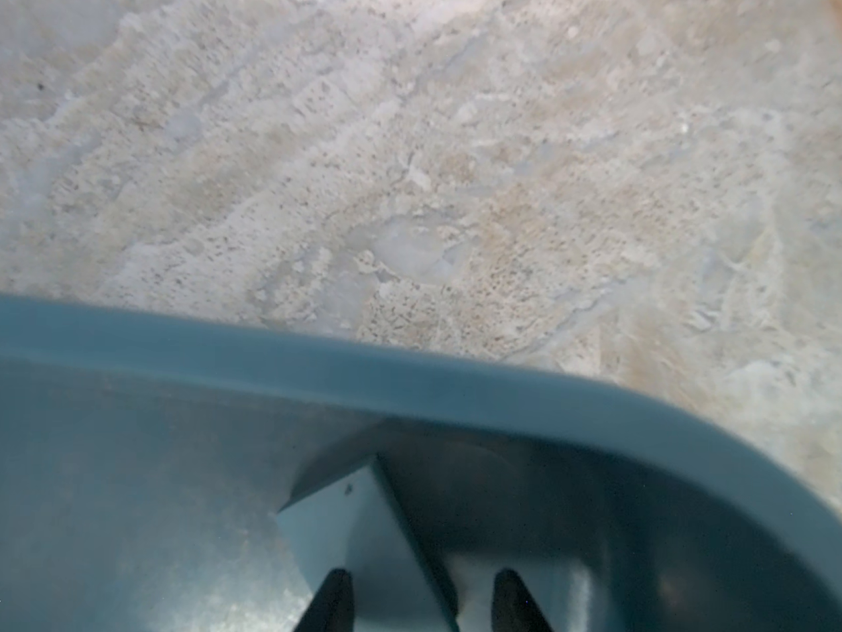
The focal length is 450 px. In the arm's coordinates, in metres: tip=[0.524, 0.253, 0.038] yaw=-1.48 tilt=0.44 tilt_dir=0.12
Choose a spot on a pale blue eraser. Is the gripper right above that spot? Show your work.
Pale blue eraser: at (327, 528)
Spot straight below the gripper: (429, 588)
Offset right in the picture ≈ -0.023 m
Offset up in the picture ≈ 0.012 m
Picture right, in the arm's axes = (cos(yaw), sin(yaw)) = (cos(-1.48), sin(-1.48)) = (0.091, -0.996)
Picture up, in the arm's axes = (-sin(yaw), cos(yaw)) = (0.996, 0.091)
Move = offset right × picture right + offset up × picture up = -0.023 × (0.091, -0.996) + 0.012 × (0.996, 0.091) = (0.010, 0.024) m
Target = tip + move = (0.524, 0.253) + (0.010, 0.024) = (0.534, 0.277) m
Length of the move = √(0.010² + 0.024²) = 0.026 m
Lined up (within 0.02 m)? 0.026 ≥ 0.02, so no
